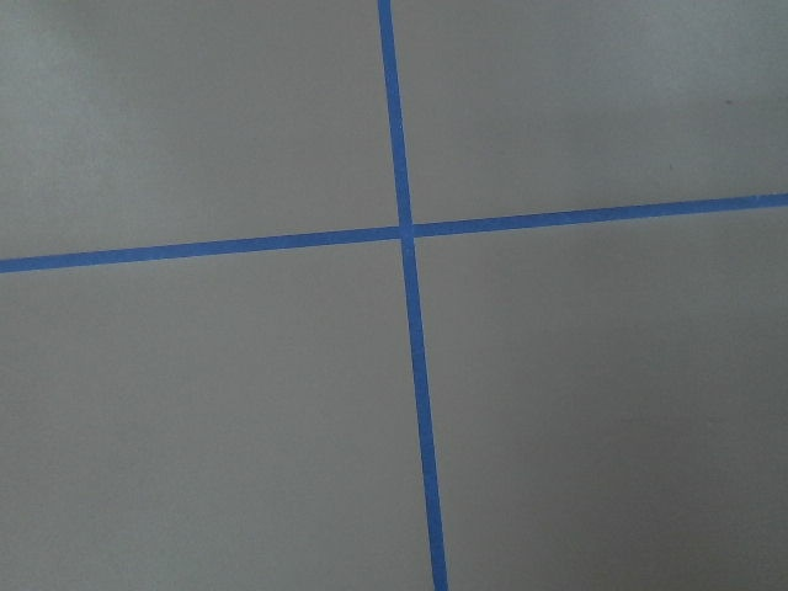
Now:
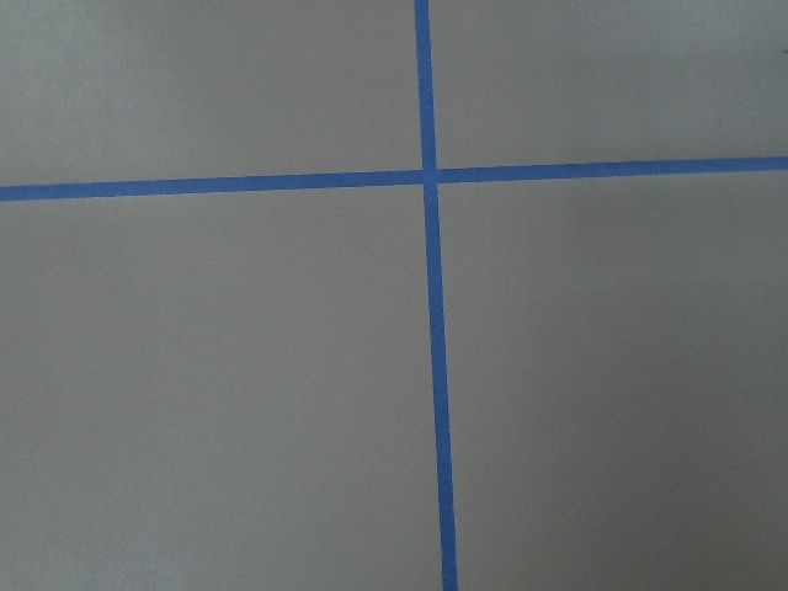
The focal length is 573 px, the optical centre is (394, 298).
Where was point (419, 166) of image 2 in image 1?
[396, 223]
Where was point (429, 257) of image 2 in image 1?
[408, 306]
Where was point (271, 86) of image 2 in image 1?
[257, 157]
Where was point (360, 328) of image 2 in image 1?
[347, 375]
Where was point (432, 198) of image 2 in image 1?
[410, 251]
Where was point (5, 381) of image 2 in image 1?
[14, 440]
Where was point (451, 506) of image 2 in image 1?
[441, 544]
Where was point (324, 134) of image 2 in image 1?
[307, 198]
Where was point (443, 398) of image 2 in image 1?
[429, 439]
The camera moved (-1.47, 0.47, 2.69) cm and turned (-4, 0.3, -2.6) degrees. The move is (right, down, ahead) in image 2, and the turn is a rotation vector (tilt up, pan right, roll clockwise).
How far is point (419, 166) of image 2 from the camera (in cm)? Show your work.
Same point in image 1: (396, 223)
Lens distortion: small
Corrected for the turn = (396, 223) rotated by (4, -0.3, 2.6) degrees = (397, 182)
Shift in x = 397 - 419 = -22 px
Pixels from centre = 397 - 394 = 3 px
Depth = (focal length * move right - pixels from centre * move ahead) / shift = (573 * (-1.47) - 3 * 2.69) / (-22) = (-842.31 - 8.07) / (-22) = -850.38 / (-22) = 38.7 cm
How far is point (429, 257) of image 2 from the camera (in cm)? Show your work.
Same point in image 1: (408, 306)
Lens distortion: small
Corrected for the turn = (408, 306) rotated by (4, -0.3, 2.6) degrees = (406, 267)
Shift in x = 406 - 429 = -23 px
Pixels from centre = 406 - 394 = 12 px
Depth = (focal length * move right - pixels from centre * move ahead) / shift = (573 * (-1.47) - 12 * 2.69) / (-23) = (-842.31 - 32.28) / (-23) = -874.59 / (-23) = 38.0 cm
